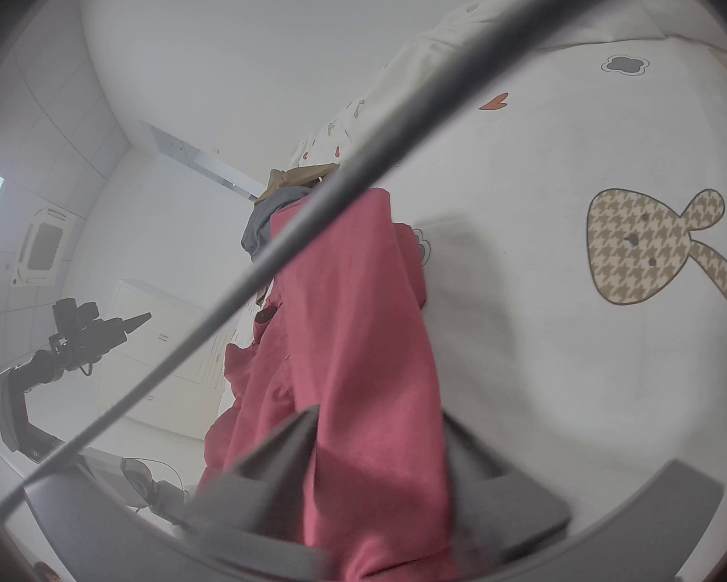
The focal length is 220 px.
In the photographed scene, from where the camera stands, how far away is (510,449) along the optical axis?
0.215ft

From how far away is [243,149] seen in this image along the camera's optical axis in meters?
1.522

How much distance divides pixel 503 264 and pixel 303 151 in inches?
50.37

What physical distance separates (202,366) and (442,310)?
3.061 m

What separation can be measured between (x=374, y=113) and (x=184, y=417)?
341.0cm

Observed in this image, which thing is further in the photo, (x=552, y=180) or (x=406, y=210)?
(x=406, y=210)

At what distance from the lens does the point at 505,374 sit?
3.24 inches

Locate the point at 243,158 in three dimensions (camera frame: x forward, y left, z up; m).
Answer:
(1.648, 1.086, 1.187)

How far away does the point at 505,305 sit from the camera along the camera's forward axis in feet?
0.313

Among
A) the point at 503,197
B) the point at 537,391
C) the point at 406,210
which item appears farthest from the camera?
the point at 406,210

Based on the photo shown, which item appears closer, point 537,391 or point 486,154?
point 537,391

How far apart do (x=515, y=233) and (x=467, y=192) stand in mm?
61

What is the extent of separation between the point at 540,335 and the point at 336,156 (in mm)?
860

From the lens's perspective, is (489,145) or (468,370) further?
(489,145)

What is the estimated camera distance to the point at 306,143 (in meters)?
1.042

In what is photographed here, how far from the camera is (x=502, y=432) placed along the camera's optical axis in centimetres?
7.1

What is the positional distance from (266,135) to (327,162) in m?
0.900

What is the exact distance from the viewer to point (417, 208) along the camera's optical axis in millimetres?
193

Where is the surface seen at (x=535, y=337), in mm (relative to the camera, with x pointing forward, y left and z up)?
(78, -75, -20)

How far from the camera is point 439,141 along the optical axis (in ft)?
0.704

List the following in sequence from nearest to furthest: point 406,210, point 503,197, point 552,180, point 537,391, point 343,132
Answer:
point 537,391 < point 552,180 < point 503,197 < point 406,210 < point 343,132

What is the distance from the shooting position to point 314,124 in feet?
3.475

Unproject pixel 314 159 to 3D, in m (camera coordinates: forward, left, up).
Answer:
(0.933, 0.234, 0.616)
